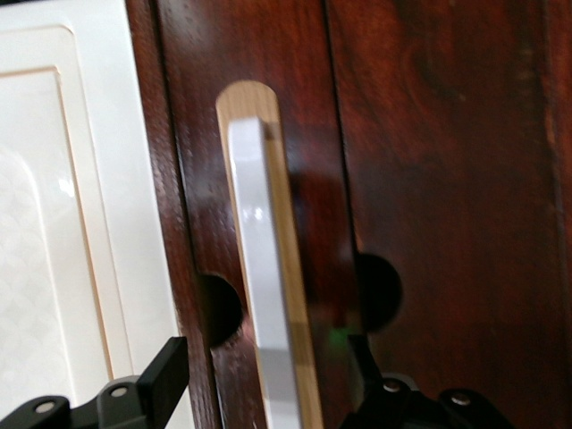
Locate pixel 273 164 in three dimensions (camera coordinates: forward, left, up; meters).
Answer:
(0.163, 0.007, 0.026)

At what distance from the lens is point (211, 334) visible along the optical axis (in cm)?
17.9

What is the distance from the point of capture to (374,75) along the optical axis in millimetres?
160

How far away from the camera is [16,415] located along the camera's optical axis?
0.096 m

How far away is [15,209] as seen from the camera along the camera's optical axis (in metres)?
0.179

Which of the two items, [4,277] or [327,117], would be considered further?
[4,277]

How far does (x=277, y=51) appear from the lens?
0.529 ft

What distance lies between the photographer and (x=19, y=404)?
19.2 centimetres

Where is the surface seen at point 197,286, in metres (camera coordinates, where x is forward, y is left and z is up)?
(0.177, 0.046, -0.034)

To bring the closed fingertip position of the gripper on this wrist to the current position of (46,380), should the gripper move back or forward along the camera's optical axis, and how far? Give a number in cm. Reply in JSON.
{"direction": "forward", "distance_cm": 2.5}

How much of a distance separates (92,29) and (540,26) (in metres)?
0.207

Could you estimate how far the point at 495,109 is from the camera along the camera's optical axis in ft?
0.522

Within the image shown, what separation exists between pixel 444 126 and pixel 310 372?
0.135m

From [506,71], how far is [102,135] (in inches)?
7.65

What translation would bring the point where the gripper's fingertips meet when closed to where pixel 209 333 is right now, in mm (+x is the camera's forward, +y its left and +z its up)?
(16, 29, -7)

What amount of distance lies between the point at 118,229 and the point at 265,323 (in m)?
0.093

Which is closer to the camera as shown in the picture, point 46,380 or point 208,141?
point 208,141

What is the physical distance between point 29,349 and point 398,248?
0.665 feet

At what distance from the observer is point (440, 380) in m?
0.175

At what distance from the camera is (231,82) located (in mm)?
164

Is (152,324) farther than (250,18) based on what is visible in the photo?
Yes

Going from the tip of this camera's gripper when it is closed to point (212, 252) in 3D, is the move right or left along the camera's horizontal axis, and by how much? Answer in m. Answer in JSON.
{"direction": "left", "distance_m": 0.026}

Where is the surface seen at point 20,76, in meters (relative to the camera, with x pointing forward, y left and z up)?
(0.170, 0.132, 0.071)

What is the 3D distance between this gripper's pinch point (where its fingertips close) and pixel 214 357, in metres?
0.037

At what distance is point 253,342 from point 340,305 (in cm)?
4.9
